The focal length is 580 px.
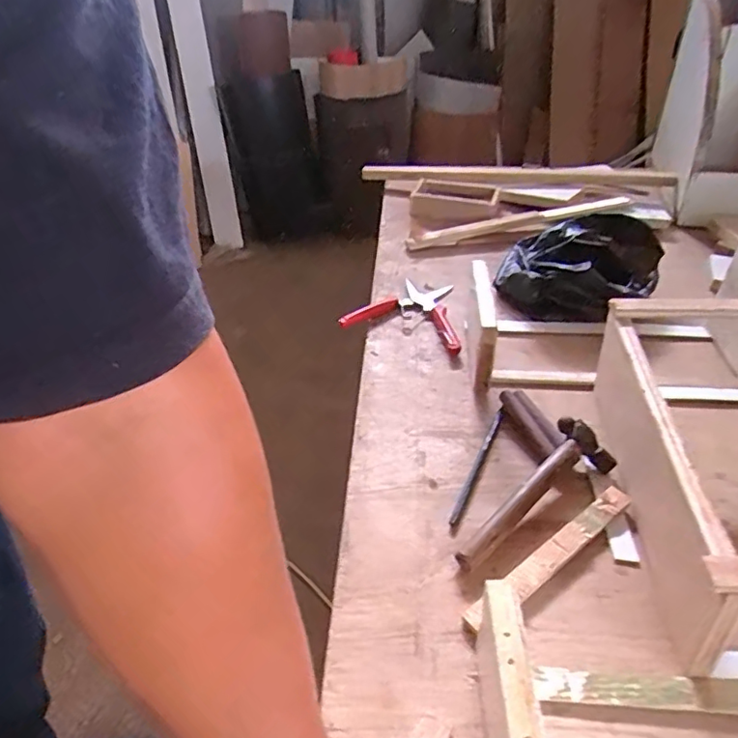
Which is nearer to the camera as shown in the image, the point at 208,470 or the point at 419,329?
the point at 208,470

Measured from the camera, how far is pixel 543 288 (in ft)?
2.37

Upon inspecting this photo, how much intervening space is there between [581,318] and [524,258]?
0.13 metres

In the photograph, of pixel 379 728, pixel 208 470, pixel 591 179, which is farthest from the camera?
pixel 591 179

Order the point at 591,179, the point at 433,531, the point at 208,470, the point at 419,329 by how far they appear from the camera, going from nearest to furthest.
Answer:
the point at 208,470 → the point at 433,531 → the point at 419,329 → the point at 591,179

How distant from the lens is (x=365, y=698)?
0.40 metres

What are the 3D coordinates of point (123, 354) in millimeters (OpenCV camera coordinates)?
(-85, -5, 201)

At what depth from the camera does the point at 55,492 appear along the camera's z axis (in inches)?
8.11

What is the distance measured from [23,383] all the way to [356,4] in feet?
7.59

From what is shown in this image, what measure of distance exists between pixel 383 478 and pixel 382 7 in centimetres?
208.0

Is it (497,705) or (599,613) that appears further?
(599,613)

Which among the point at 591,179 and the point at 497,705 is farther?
the point at 591,179

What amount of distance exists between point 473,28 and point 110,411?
2.25 m

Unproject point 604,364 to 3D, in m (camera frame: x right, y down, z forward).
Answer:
(0.241, -0.004, 0.592)

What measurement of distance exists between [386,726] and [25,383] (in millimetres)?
320

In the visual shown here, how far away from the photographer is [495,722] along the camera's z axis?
379 mm

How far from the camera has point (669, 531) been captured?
42.4cm

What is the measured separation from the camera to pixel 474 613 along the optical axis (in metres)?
0.43

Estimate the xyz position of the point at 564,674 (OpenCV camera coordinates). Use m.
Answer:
(0.133, 0.208, 0.395)

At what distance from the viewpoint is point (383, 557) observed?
47.5 centimetres

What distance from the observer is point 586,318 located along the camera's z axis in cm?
71.0

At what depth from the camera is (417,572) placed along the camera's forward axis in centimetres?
46.4

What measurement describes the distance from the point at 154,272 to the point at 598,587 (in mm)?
410
